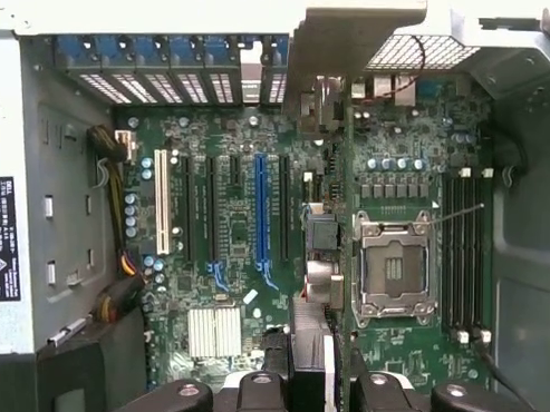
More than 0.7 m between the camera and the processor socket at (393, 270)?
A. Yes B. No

B

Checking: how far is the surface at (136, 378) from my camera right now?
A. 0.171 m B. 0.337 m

B

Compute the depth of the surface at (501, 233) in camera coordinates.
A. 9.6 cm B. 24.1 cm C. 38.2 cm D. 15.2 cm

C

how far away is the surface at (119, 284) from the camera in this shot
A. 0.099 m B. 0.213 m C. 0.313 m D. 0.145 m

C

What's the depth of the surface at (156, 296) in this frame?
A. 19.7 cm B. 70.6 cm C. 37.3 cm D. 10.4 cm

C

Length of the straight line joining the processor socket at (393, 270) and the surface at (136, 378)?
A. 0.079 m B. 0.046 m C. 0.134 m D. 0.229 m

D

